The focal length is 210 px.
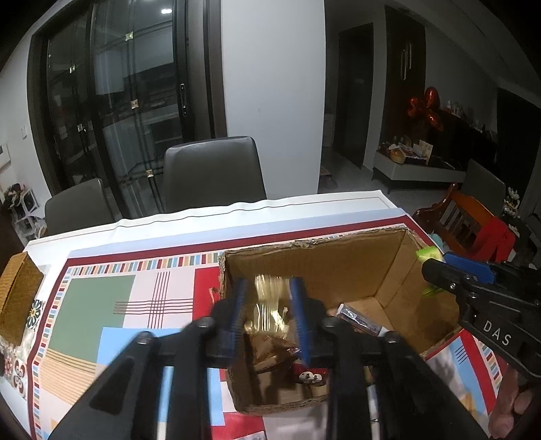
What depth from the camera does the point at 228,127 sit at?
107.9 cm

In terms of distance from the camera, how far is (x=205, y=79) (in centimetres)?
93.7

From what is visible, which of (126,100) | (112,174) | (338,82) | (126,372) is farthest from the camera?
(338,82)

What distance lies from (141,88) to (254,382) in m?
1.471

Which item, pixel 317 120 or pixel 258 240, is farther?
pixel 317 120

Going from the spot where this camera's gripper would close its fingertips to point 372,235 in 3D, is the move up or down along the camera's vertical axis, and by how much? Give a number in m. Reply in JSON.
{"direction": "up", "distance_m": 0.029}

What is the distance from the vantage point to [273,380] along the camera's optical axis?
215mm

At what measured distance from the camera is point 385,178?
6.818ft

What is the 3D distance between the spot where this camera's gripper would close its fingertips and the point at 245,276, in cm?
9.2

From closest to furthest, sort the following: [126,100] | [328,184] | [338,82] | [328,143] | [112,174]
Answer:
[126,100] < [112,174] < [328,184] < [338,82] < [328,143]

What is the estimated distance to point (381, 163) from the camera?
2.052 meters

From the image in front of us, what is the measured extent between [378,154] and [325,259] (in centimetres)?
239.3

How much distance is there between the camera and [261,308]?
4.59 inches

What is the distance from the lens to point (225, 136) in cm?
112.0

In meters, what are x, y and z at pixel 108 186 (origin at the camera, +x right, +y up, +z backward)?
(-1.255, 0.342, -1.259)

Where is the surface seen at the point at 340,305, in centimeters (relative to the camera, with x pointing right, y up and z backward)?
(10.9, -11.2, -28.3)

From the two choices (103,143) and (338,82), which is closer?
(103,143)

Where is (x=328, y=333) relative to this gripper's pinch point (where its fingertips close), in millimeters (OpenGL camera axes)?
(24, -6, 59)

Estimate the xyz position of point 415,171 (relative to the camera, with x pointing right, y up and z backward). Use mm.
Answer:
(1680, 667, -1863)

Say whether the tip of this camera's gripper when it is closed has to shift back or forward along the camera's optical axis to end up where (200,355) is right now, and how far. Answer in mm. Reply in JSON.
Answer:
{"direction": "back", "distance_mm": 71}

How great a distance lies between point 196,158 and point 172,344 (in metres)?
0.769

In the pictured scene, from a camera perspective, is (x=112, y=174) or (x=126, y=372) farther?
(x=112, y=174)

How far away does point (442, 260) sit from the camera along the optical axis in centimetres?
13.0

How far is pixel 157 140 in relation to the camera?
113.9 cm

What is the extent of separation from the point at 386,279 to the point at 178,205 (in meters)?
0.740

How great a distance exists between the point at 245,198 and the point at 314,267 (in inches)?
23.46

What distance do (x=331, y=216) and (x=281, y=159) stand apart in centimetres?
87.2
